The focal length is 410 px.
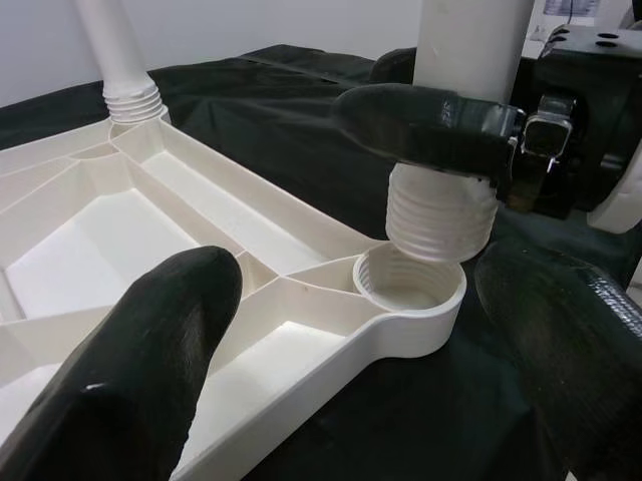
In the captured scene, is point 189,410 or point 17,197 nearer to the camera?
point 189,410

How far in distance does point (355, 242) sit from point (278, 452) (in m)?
0.112

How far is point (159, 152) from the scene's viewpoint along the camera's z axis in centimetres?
38.2

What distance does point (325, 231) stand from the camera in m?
0.246

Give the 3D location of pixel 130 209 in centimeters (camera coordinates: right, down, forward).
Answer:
(-15.3, -2.1, 31.6)

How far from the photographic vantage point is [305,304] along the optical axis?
0.651 feet

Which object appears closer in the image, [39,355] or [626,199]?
[626,199]

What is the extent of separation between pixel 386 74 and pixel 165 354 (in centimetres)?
13.4

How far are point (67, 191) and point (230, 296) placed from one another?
0.286 meters

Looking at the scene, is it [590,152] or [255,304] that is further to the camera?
[255,304]

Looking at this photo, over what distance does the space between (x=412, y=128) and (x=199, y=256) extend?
0.221 ft

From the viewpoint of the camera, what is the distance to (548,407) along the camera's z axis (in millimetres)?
70

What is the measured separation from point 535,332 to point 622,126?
70 mm

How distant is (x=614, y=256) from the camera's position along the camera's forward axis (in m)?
0.262

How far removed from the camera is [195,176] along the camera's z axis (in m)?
0.349

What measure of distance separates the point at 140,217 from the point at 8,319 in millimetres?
110

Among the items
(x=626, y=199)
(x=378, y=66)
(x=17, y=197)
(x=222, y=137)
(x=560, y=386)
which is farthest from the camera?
(x=222, y=137)

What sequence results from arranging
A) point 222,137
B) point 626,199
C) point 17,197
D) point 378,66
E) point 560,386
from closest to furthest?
point 560,386 → point 626,199 → point 378,66 → point 17,197 → point 222,137

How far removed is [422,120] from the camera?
112mm

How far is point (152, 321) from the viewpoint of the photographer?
0.064 meters

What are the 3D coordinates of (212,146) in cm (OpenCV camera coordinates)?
(-11.8, -9.4, 42.2)

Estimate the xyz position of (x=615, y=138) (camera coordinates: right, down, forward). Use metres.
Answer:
(0.078, -0.026, 0.108)

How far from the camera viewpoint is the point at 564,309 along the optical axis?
6.8 centimetres
